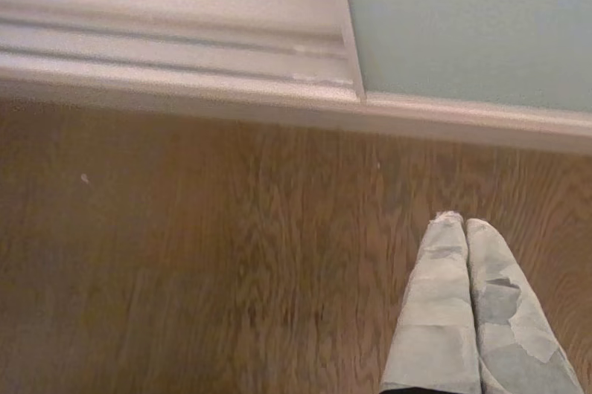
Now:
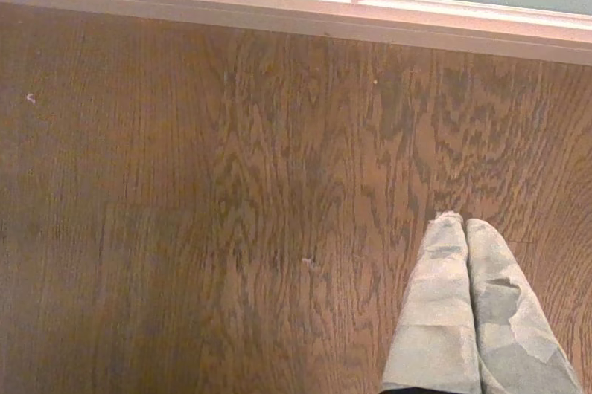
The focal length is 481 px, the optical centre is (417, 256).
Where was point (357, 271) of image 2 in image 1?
[360, 327]
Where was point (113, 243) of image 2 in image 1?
[140, 302]
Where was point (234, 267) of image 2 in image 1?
[248, 324]
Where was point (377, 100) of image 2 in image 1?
[380, 180]
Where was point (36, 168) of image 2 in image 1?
[80, 236]
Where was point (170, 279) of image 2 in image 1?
[189, 335]
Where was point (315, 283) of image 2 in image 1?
[321, 339]
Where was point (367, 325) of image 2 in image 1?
[368, 377]
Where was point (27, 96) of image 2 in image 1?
[82, 177]
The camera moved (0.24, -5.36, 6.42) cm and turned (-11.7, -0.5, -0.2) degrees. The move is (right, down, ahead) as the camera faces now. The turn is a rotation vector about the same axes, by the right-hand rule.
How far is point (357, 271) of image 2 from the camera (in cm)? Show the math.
Match in image 1: (360, 327)
Lens distortion: small
With the camera's turn undone = (360, 327) rotated by (11.7, 0.5, 0.2) degrees = (365, 228)
Disparity in y = 228 - 271 = -43 px
Pixels from centre = 228 - 256 = -28 px
Depth = (focal length * move down - pixels from centre * move ahead) / disparity = (481 * (-5.36) - (-28) * 6.42) / (-43) = (-2578.16 - (-179.76)) / (-43) = -2398.4 / (-43) = 55.8 cm
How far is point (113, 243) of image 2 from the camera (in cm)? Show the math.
Match in image 1: (140, 302)
Lens distortion: small
With the camera's turn undone = (140, 302) rotated by (11.7, 0.5, 0.2) degrees = (145, 202)
Disparity in y = 202 - 243 = -41 px
Pixels from centre = 202 - 256 = -54 px
Depth = (focal length * move down - pixels from centre * move ahead) / disparity = (481 * (-5.36) - (-54) * 6.42) / (-41) = (-2578.16 - (-346.68)) / (-41) = -2231.48 / (-41) = 54.4 cm
